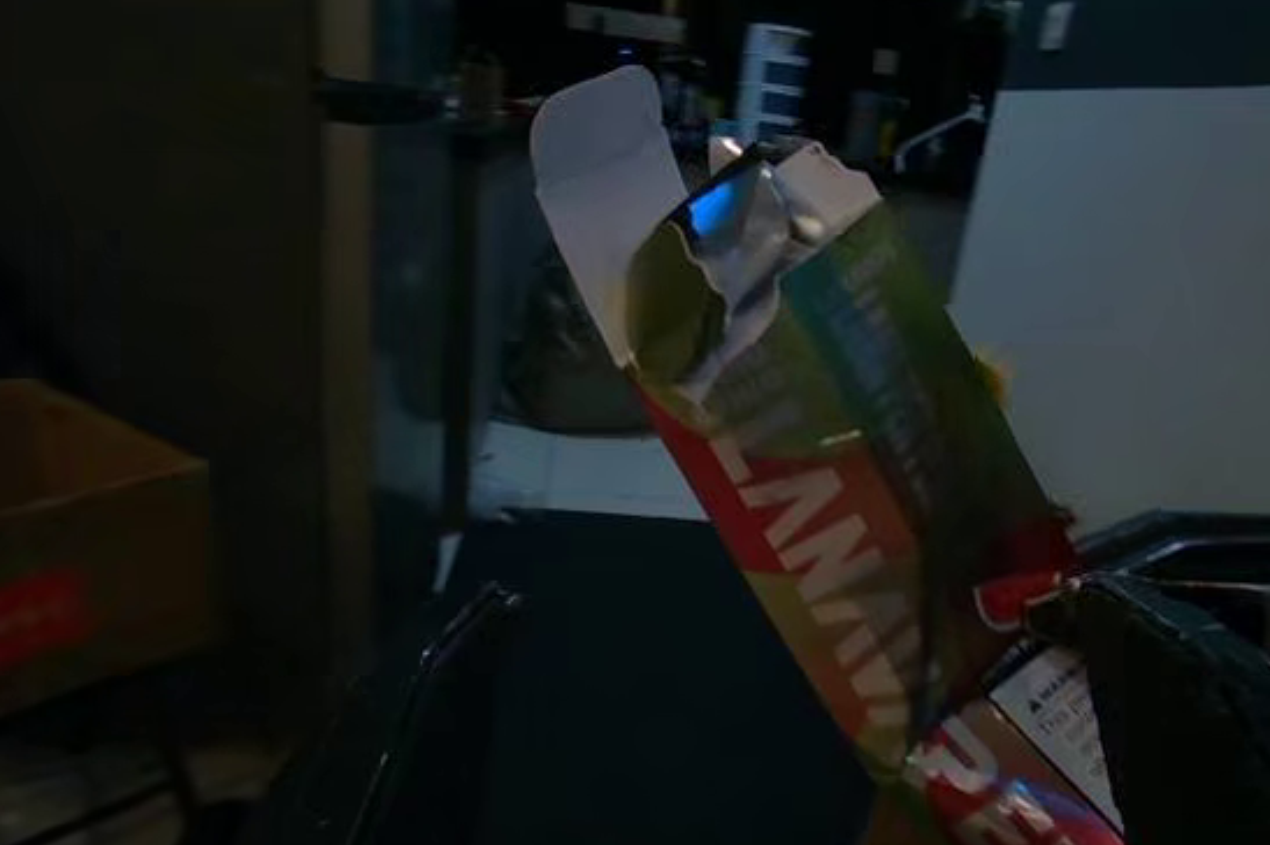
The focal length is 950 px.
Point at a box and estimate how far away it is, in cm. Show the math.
Pixel: (128, 583)
Edge pixels: (94, 409), (94, 681)
Apparent size = 681 - 409 = 272 px
True size ≈ 24.4 cm
Distance from the camera = focal length · true size / apparent size = 950 · 24.4 / 272 = 85.2 cm
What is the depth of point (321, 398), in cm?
99.2
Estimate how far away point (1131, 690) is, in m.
0.094
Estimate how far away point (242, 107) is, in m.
0.912
